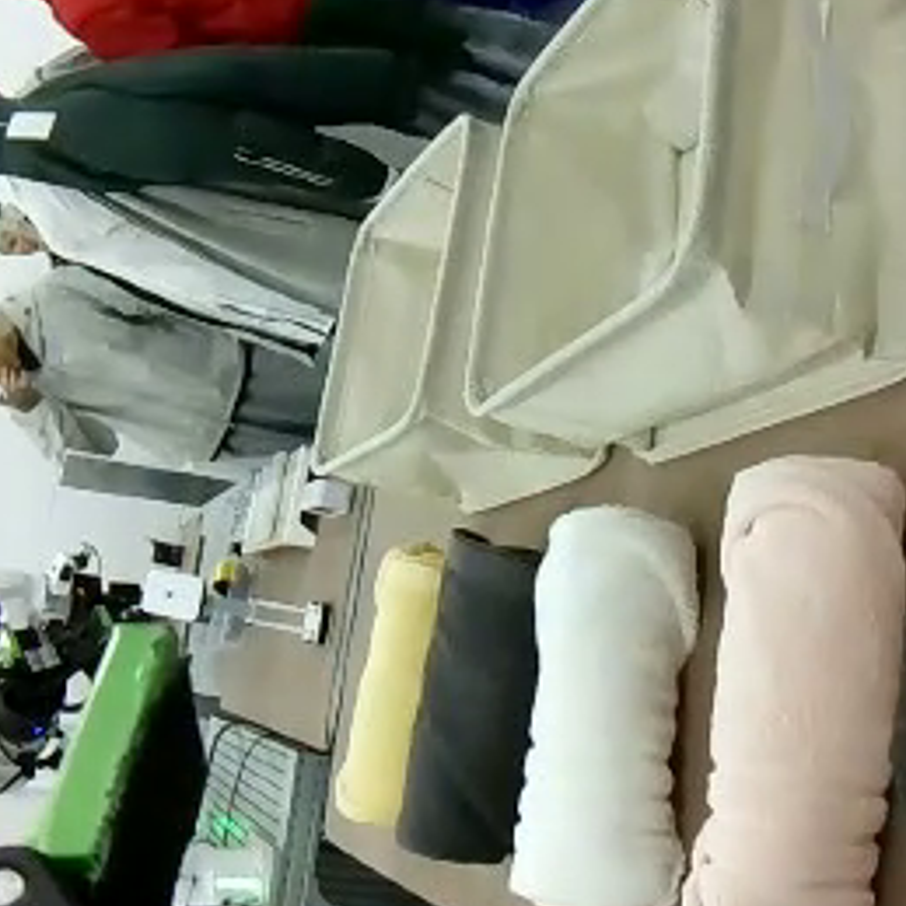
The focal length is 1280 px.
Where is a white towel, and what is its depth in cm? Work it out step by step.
Pixel: (606, 718)
Opposite edges: (532, 706), (675, 718)
Size in the image = √((675 − 532)² + (718 − 706)²) = 144 px
Real size ≈ 7.3 cm
Depth = focal length × real size / size in the image = 1280 × 7.3 / 144 = 64.9 cm
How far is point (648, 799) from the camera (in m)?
0.60
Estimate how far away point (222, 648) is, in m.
2.58
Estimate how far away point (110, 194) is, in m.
1.87
